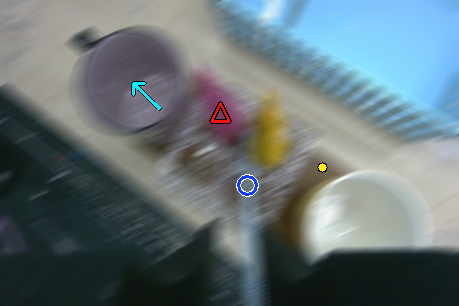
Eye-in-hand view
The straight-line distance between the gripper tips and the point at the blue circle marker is 70 mm.
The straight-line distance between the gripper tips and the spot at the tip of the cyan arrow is 218 mm.
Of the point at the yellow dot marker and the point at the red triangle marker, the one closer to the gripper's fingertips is the point at the red triangle marker.
